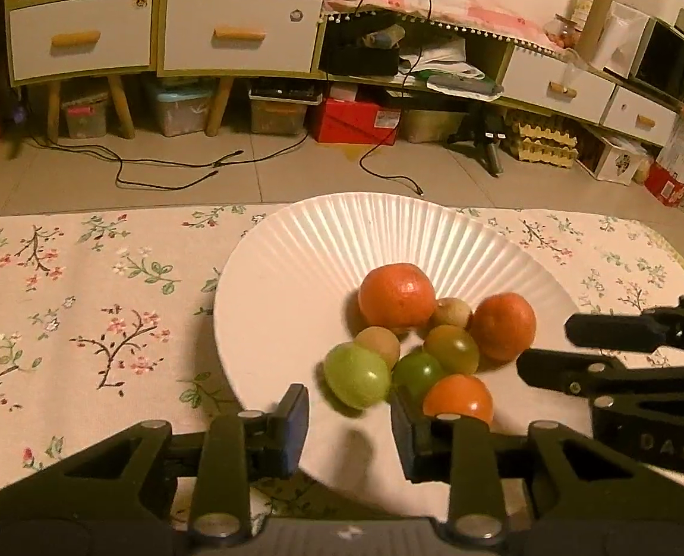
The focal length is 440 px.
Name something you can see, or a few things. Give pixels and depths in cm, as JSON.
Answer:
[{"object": "white plate", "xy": [280, 304], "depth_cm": 22.3}]

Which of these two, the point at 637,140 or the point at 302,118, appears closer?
the point at 302,118

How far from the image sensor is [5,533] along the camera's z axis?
0.149 feet

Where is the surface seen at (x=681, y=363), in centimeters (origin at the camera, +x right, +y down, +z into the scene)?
(28.3, 6.8, 28.3)

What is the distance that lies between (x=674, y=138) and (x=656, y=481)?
1963mm

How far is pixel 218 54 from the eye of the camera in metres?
0.916

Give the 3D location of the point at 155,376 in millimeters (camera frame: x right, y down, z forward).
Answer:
(-94, 49, 205)

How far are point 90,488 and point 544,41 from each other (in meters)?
1.418

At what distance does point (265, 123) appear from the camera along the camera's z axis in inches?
43.72

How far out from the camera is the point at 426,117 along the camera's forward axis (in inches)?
47.45

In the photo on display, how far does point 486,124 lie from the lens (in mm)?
1186

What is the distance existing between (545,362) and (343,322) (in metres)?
0.112

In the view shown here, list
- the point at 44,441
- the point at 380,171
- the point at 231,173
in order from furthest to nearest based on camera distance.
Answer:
the point at 380,171
the point at 231,173
the point at 44,441

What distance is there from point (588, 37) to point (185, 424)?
153.6cm

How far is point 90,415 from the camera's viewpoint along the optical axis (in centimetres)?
18.0

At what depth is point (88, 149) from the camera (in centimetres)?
96.0

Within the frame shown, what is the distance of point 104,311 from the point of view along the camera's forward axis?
8.80 inches

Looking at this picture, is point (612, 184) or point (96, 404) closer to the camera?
point (96, 404)
